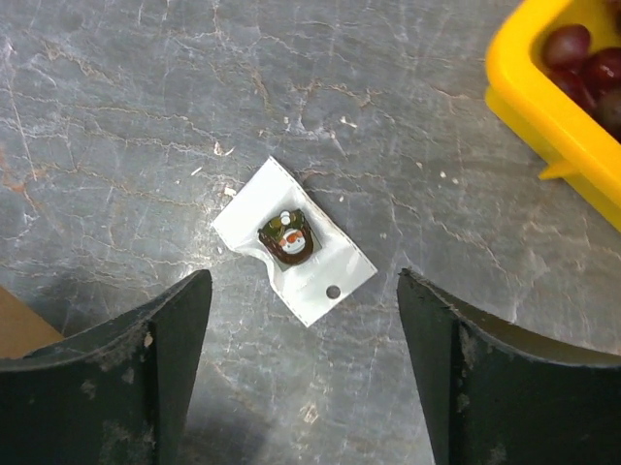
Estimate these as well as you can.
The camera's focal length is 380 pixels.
Would you say the small plastic bag seen at (x=273, y=223) is wider than 8 cm? (yes/no)
No
Which way does the plain brown corrugated cardboard box seen at (x=26, y=333) need to move, left or right, to be horizontally centred in the photo?
Right
quick one: does the small plastic bag seen at (x=273, y=223) move right or left to get to the plain brown corrugated cardboard box seen at (x=26, y=333)?
Left
is the plain brown corrugated cardboard box seen at (x=26, y=333) down or up from the small plastic bag seen at (x=273, y=223) in the frame
Down
